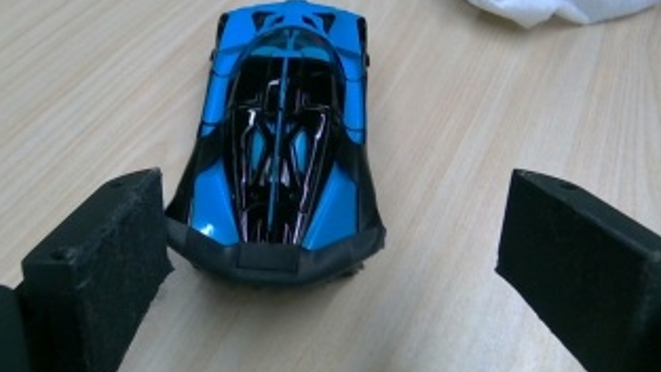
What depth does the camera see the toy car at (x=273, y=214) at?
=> around 14.4 cm
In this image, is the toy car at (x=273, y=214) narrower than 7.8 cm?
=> yes
